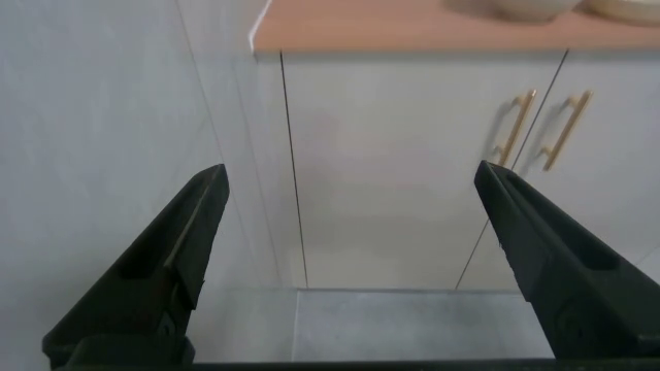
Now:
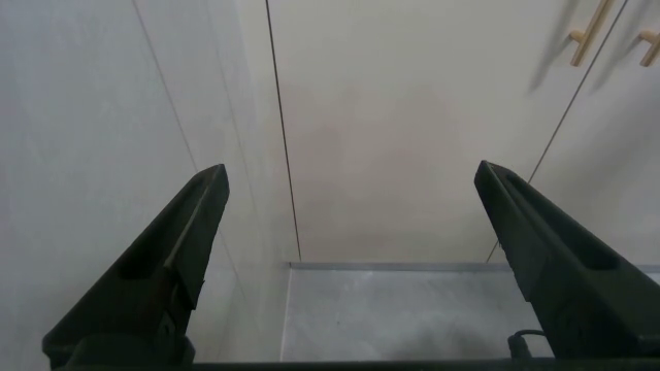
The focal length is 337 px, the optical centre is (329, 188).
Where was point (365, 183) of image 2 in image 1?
[357, 235]
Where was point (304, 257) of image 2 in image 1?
[310, 283]
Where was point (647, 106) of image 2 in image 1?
[559, 187]
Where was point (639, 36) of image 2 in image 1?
[542, 150]
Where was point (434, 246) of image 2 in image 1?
[413, 277]
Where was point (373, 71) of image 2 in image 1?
[361, 167]
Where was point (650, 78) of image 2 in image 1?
[557, 171]
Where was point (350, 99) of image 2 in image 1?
[344, 183]
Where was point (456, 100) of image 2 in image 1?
[421, 183]
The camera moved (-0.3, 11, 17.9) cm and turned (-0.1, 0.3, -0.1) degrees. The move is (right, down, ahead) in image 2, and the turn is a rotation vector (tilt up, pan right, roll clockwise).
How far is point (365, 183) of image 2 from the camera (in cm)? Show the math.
In image 1: (357, 235)
Lens distortion: small
Without the rotation = (357, 235) rotated by (0.1, -0.3, 0.1) degrees = (355, 234)
Shift in y = 234 − 183 = 51 px
Pixels from centre = 234 − 188 = 46 px
Depth = (focal length × move down − pixels from centre × move ahead) / shift = (337 × 11 − 46 × 17.9) / 51 = (3707 − 823.4) / 51 = 2883.6 / 51 = 56.5 cm
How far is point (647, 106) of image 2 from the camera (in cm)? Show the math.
In image 1: (559, 187)
Lens distortion: small
Without the rotation = (559, 187) rotated by (0.1, -0.3, 0.1) degrees = (556, 187)
Shift in x = 556 − 647 = -91 px
Pixels from centre = 556 − 329 = 227 px
Depth = (focal length × move right − pixels from centre × move ahead) / shift = (337 × (-0.3) − 227 × 17.9) / (-91) = (-101.1 − 4063.3) / (-91) = -4164.4 / (-91) = 45.8 cm
